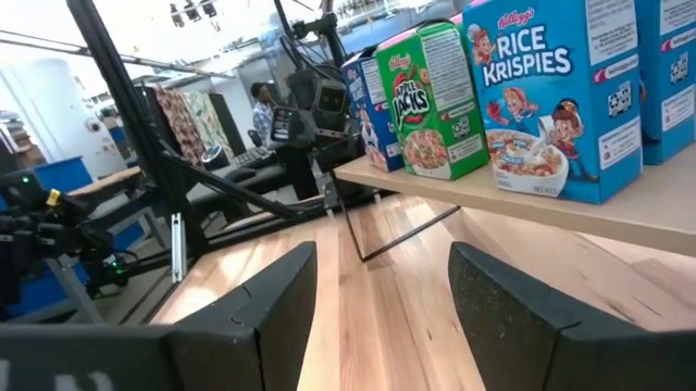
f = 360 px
- What move do the gripper fingers need, in their own frame, to reach the green cereal box at x=421, y=58? Answer in inches.
- 1.8 inches to the right, 2.4 inches up, 8.2 inches forward.
- State whether the cereal bowl at x=537, y=175 appears left or right of the gripper.
- Right.
- Report the distance the blue box at x=361, y=75 lies ahead of the fingertips along the gripper's heading. Answer in inches.
- 11.8 inches.
